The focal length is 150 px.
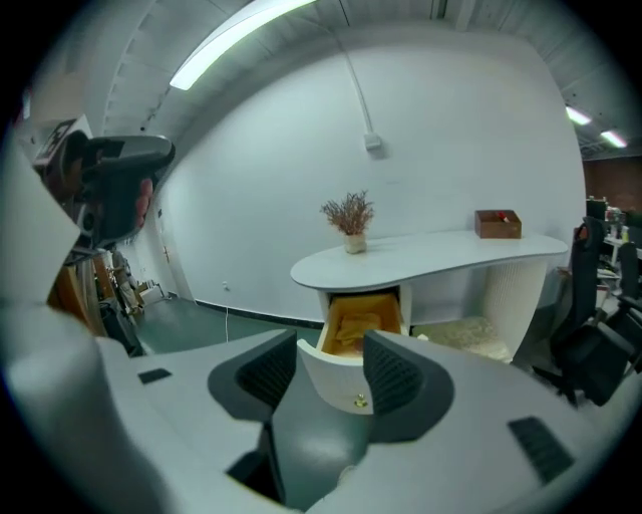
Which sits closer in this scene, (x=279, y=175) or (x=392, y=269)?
(x=392, y=269)

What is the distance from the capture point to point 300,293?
1227 millimetres

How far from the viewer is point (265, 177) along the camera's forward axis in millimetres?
1050

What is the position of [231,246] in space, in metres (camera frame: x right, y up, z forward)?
(-0.929, 0.090, 1.356)

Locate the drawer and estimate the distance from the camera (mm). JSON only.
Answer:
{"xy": [356, 331], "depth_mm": 487}

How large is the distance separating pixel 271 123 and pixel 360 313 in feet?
4.623

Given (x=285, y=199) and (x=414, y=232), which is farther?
(x=285, y=199)

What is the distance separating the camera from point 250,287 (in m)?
1.413

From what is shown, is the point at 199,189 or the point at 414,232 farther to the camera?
the point at 199,189

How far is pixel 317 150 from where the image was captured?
34.72 inches

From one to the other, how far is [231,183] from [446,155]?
5.432ft

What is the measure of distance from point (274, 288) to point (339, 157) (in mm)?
1161

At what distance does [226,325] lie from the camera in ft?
4.585

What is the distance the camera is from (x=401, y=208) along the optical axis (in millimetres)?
825

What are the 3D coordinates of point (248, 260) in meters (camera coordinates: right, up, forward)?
(-0.717, -0.046, 1.322)

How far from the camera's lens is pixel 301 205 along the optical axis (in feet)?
3.345

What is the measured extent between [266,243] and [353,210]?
858mm

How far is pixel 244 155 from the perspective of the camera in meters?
1.060
